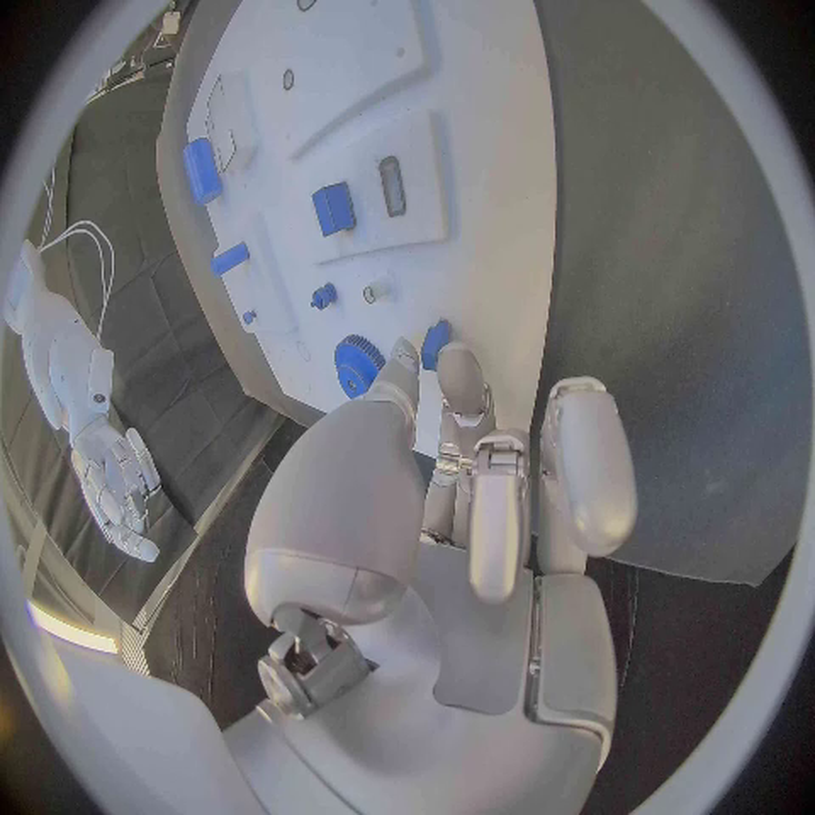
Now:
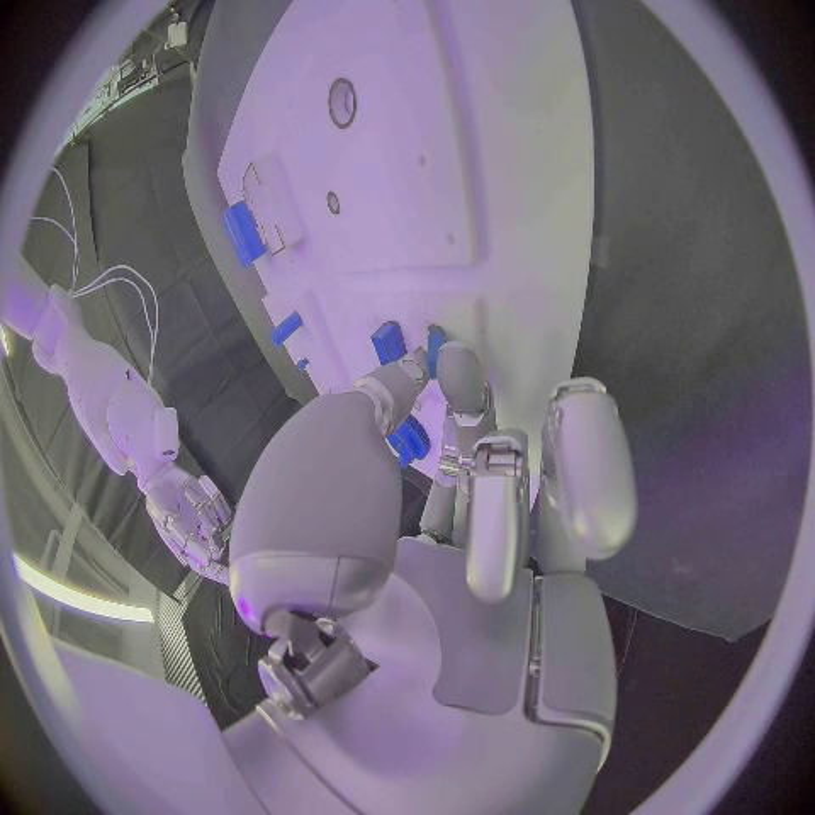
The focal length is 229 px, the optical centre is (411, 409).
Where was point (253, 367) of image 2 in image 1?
[214, 374]
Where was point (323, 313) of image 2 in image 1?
[270, 236]
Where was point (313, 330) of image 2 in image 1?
[258, 258]
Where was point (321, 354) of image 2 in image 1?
[266, 291]
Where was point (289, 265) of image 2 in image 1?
[241, 194]
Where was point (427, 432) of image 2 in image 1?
[384, 362]
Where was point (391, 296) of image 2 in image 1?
[339, 157]
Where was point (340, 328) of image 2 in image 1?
[286, 247]
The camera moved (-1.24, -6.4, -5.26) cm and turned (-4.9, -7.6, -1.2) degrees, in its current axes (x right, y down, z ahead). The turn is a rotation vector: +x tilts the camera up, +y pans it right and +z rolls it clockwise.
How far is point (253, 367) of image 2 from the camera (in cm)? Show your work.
Match in image 1: (214, 374)
Lens distortion: too large to triangulate
Depth by eye ≈ 112.8 cm
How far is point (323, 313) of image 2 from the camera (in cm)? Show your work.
Match in image 1: (270, 236)
Lens distortion: too large to triangulate
Depth by eye ≈ 22.3 cm
